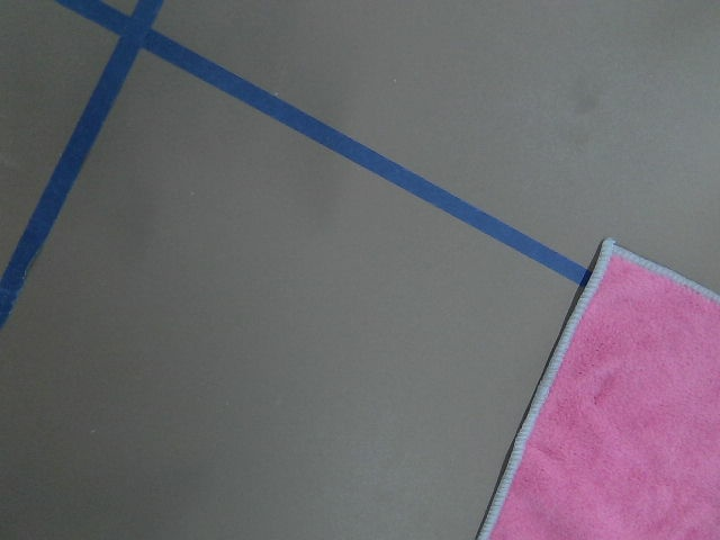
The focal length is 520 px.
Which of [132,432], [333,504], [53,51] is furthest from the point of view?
[333,504]

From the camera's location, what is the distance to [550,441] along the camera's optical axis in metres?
0.320

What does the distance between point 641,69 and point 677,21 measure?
0.036 m

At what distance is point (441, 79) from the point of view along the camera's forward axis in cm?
28.1

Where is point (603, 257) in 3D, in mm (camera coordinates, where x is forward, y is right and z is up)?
(312, 146, 9)

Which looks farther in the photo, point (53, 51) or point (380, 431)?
point (380, 431)

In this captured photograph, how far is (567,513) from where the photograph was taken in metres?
0.327

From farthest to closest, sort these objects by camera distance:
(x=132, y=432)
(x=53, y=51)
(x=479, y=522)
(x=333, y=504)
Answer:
(x=479, y=522) → (x=333, y=504) → (x=132, y=432) → (x=53, y=51)

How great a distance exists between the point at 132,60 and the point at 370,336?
0.604 ft

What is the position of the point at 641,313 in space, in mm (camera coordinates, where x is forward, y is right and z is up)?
(321, 174, -25)

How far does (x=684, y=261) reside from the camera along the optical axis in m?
0.324

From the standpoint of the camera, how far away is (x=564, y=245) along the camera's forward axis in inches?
12.07

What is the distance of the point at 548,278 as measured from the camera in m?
0.307

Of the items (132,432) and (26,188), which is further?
(132,432)

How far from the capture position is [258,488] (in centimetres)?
28.7

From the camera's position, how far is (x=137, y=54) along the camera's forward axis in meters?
0.251

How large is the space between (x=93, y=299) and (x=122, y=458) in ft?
0.277

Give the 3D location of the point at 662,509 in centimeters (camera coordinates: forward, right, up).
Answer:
(34.1, 19.9, -15.6)

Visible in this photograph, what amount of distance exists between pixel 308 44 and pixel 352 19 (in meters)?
0.027

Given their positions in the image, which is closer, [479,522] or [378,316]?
[378,316]

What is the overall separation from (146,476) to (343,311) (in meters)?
0.135

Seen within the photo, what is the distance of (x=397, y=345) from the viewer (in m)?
0.293

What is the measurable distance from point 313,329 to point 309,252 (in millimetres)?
42
